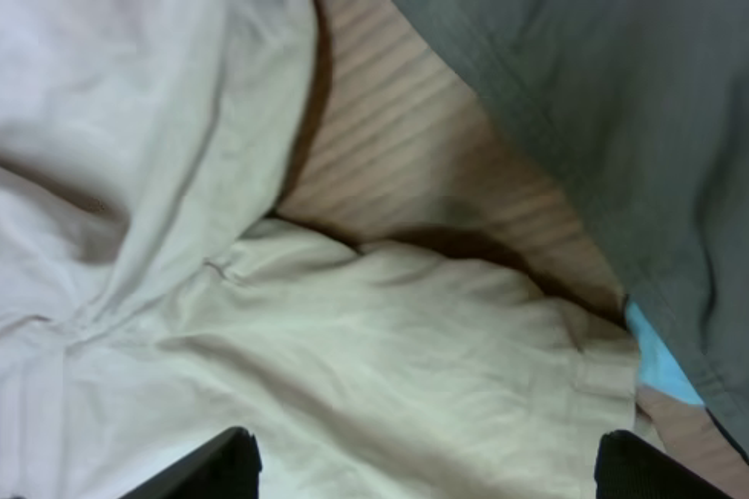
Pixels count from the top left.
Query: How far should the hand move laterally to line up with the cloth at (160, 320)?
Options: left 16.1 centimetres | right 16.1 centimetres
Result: left 16.1 centimetres
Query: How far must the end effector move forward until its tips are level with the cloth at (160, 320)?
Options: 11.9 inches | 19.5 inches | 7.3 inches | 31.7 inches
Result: 7.3 inches
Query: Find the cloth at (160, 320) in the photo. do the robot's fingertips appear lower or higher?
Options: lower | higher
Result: lower
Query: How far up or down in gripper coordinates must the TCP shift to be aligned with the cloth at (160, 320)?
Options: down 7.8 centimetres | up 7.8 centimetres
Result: down 7.8 centimetres
